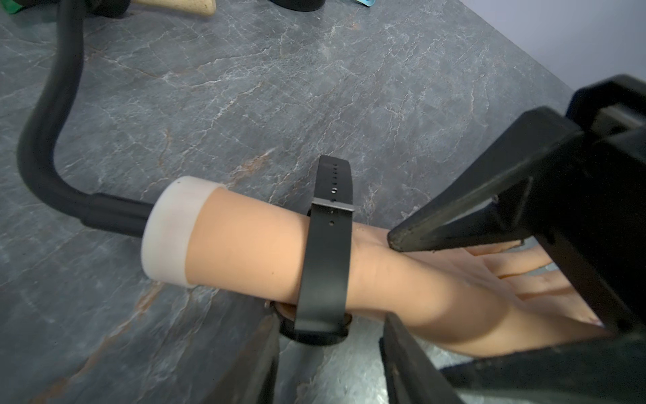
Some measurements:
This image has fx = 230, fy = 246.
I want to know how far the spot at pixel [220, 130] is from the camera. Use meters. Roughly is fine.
Roughly 0.17 meters from the viewpoint.

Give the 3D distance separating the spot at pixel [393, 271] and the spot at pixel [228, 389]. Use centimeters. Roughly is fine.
7 centimeters or so.

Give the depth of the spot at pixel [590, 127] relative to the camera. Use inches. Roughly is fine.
About 3 inches.

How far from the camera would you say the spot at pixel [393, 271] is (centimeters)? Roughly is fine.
The spot at pixel [393, 271] sits about 10 centimeters away.

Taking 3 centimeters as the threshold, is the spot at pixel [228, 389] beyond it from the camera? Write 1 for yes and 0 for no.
1

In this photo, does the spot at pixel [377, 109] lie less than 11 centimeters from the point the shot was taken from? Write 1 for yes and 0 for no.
0

